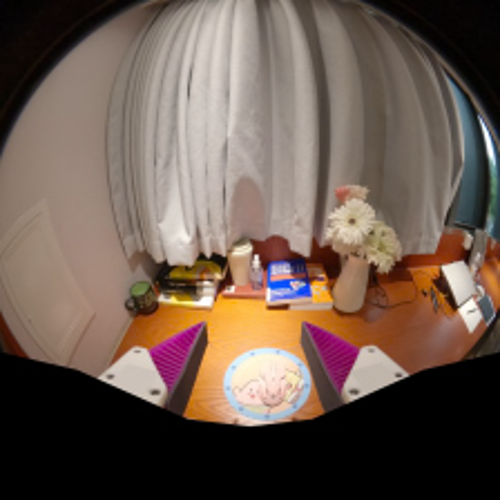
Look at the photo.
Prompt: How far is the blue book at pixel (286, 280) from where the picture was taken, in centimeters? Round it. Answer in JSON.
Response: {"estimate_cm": 66}

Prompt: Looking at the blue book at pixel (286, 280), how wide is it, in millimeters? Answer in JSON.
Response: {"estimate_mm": 138}

